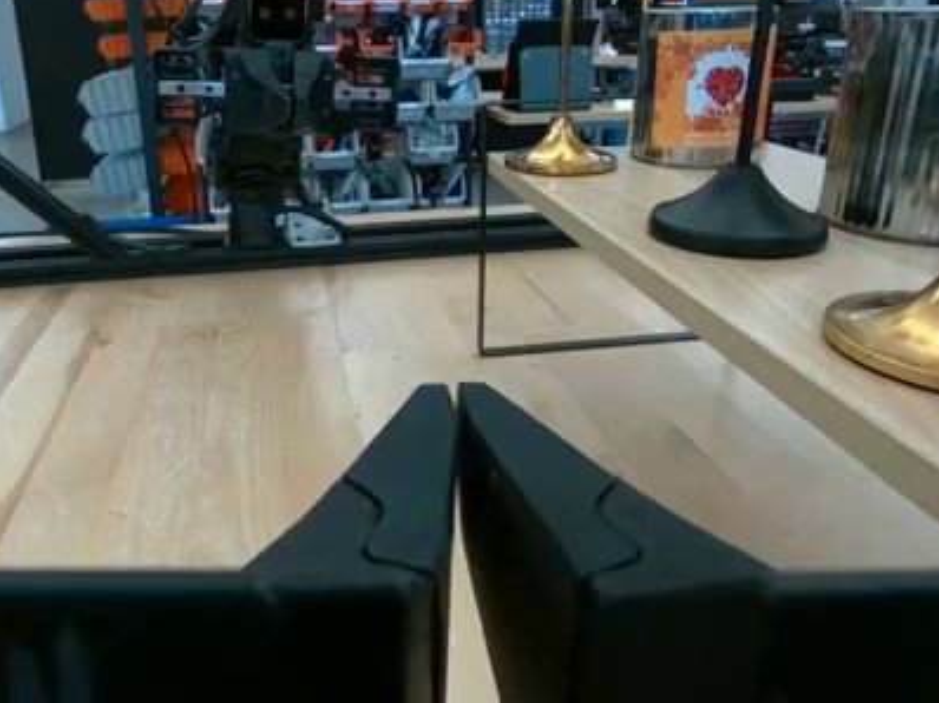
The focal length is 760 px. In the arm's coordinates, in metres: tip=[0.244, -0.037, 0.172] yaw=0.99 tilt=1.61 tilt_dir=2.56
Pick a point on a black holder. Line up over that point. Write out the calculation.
Black holder: pixel (732, 220)
Spot straight below the gripper: below the image
Offset right in the image ≈ 0.126 m
Offset up in the image ≈ 0.194 m
Image right, in the arm's axes = (cos(yaw), sin(yaw)) = (cos(0.99), sin(0.99)) = (0.549, 0.836)
Image up, in the arm's axes = (-sin(yaw), cos(yaw)) = (-0.836, 0.549)
Move = offset right × image right + offset up × image up = 0.126 × (0.549, 0.836) + 0.194 × (-0.836, 0.549) = (-0.093, 0.212) m
Target = tip + move = (0.244, -0.037) + (-0.093, 0.212) = (0.151, 0.175) m
Distance to move = √((-0.093)² + 0.212²) = 0.232 m
Already lined up (within 0.02 m)? 0.232 ≥ 0.02, so no
